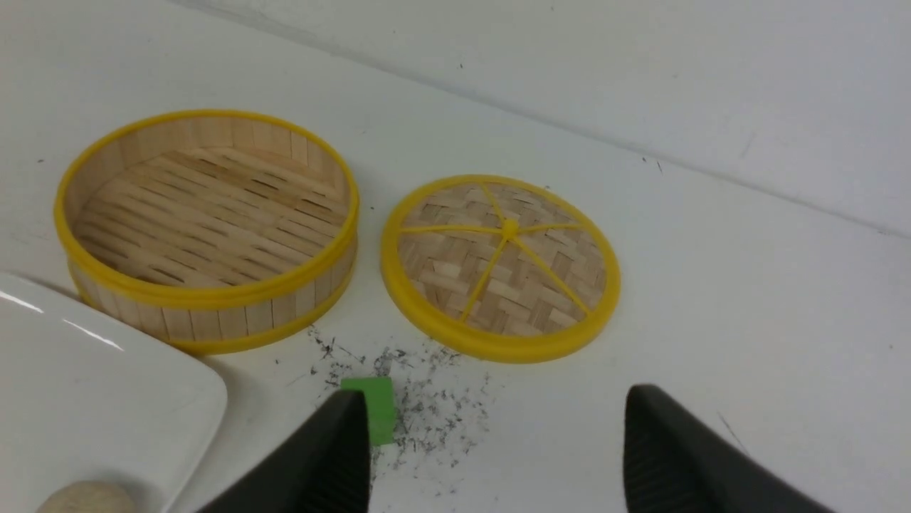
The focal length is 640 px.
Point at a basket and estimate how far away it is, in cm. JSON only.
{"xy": [207, 201], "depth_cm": 54.7}
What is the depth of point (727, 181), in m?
0.760
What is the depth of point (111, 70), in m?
0.701
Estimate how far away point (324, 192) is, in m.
0.576
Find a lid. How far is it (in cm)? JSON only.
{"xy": [501, 269], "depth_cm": 54.9}
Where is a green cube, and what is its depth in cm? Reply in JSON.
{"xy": [378, 387], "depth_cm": 44.4}
